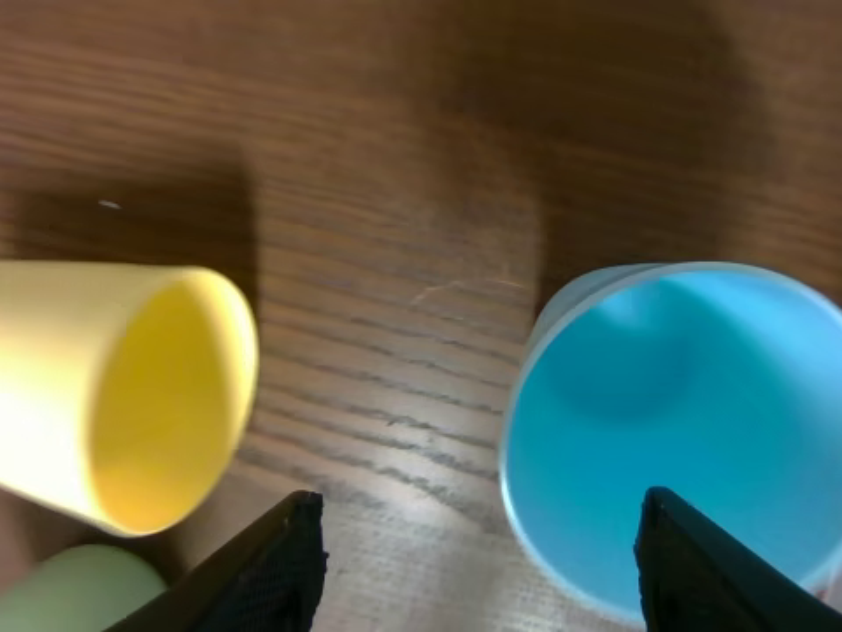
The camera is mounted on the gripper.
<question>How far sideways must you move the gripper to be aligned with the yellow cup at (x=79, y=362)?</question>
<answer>Roughly 9.2 cm to the left.</answer>
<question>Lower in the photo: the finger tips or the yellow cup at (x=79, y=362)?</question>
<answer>In the photo, the finger tips appear lower than the yellow cup at (x=79, y=362).</answer>
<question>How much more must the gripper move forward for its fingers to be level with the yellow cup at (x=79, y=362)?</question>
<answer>Looks like 4.5 cm.</answer>
